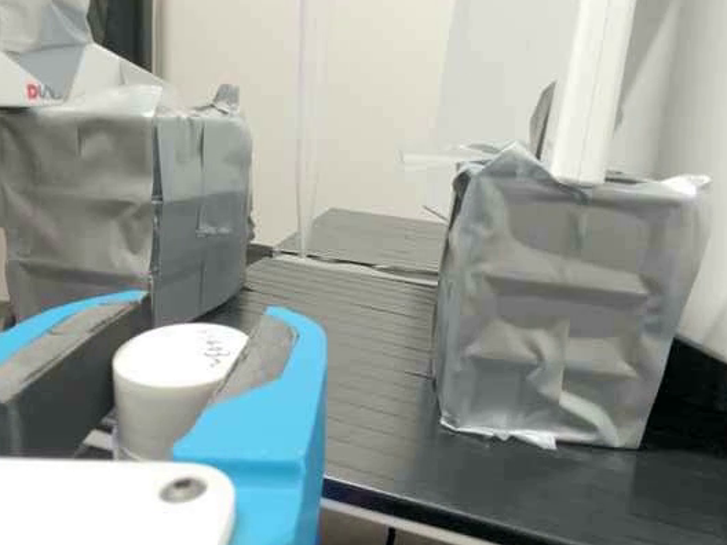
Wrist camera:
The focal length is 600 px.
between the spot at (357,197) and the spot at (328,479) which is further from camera That's the spot at (357,197).
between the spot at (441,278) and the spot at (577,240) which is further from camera That's the spot at (441,278).
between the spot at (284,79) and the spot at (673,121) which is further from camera That's the spot at (284,79).
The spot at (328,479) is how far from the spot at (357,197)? Somewhere around 93.8 cm.
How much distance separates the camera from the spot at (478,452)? 24.8 cm or so.
